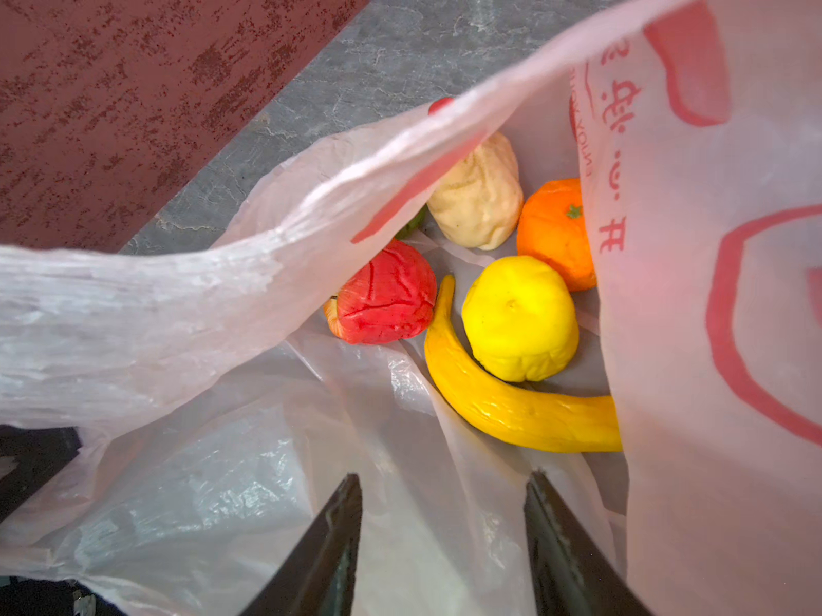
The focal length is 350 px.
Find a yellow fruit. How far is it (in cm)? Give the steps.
Pixel: (518, 311)
Endpoints: (499, 259), (540, 380)
Span in the image = √((540 - 499)² + (380 - 259)²) = 128 px
True span ≈ 6.6 cm
Depth = focal length × true span / span in the image = 350 × 6.6 / 128 = 18.0 cm
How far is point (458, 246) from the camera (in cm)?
26.1
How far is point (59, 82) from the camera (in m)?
0.31
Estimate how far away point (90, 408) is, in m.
0.12
